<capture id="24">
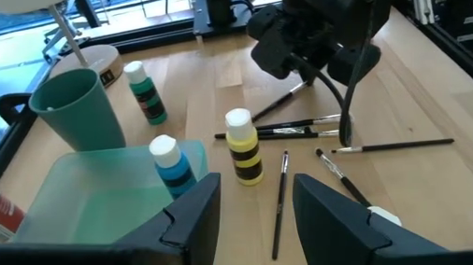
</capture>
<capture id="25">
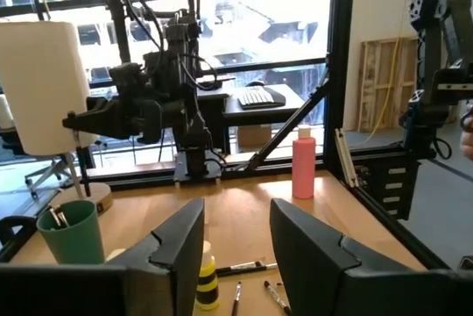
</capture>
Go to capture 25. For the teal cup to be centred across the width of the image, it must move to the right.
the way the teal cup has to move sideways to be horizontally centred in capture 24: right.
